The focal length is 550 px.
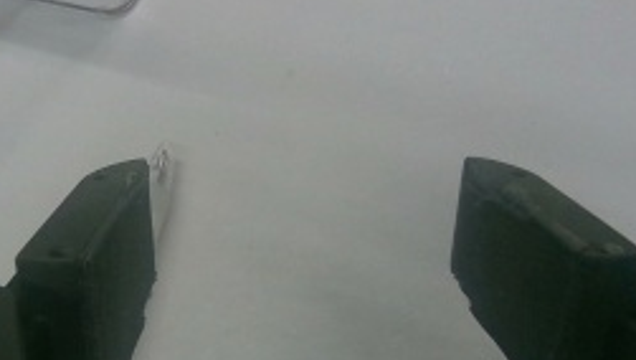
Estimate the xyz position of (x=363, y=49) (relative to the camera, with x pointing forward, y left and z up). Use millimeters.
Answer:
(187, -15, 43)

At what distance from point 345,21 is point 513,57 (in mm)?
56

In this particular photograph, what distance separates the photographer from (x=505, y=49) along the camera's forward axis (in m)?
0.185

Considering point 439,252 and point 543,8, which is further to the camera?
point 543,8

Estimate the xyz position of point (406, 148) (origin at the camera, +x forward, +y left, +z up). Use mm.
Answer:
(166, -26, 9)

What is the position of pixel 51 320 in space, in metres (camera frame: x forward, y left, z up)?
(0.068, 0.035, -0.018)

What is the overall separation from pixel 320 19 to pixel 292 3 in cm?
1.3

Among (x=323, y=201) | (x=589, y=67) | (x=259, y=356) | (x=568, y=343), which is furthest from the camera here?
(x=589, y=67)

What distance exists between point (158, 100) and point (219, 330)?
8.1cm

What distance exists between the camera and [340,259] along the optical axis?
148 mm

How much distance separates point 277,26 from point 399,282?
0.331 ft

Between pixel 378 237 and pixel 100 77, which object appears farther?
pixel 100 77

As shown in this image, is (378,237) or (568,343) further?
(378,237)

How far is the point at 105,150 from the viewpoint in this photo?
168 millimetres

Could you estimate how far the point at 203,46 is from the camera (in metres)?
0.190

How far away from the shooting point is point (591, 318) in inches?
3.00

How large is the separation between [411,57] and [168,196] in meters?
0.090

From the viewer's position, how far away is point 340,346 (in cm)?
13.6

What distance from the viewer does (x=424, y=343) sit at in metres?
0.136

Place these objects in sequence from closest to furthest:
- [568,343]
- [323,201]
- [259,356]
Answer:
[568,343] → [259,356] → [323,201]

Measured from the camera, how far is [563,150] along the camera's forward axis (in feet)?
0.538

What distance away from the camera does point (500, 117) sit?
171 mm

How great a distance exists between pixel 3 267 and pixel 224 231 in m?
0.064
